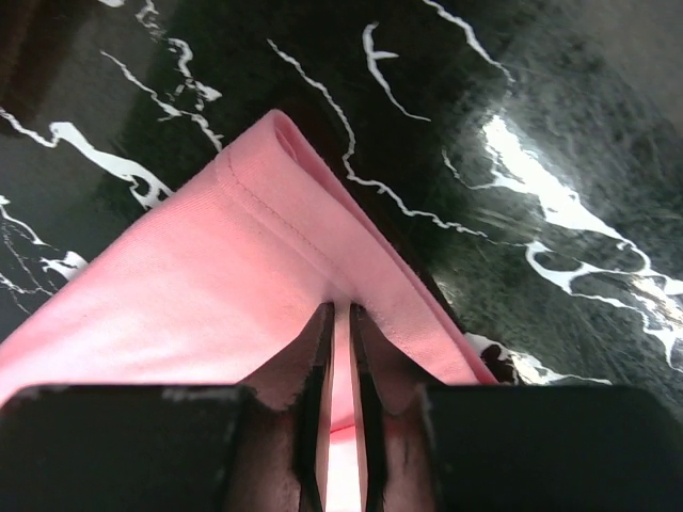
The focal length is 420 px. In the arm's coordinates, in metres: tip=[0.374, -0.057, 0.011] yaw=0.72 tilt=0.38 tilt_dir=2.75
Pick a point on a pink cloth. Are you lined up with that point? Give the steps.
Pink cloth: pixel (219, 276)
Spot straight below the gripper: (340, 314)
Offset right in the image ≈ -0.042 m
Offset up in the image ≈ 0.014 m
Image right, in the arm's axes = (cos(yaw), sin(yaw)) = (cos(0.72), sin(0.72)) = (0.752, 0.659)
Image up, in the arm's axes = (-sin(yaw), cos(yaw)) = (-0.659, 0.752)
Move = offset right × image right + offset up × image up = -0.042 × (0.752, 0.659) + 0.014 × (-0.659, 0.752) = (-0.041, -0.017) m
Target = tip + move = (0.374, -0.057) + (-0.041, -0.017) = (0.333, -0.074) m
Distance to move = √((-0.041)² + (-0.017)²) = 0.044 m
Lined up (within 0.02 m)? 0.044 ≥ 0.02, so no
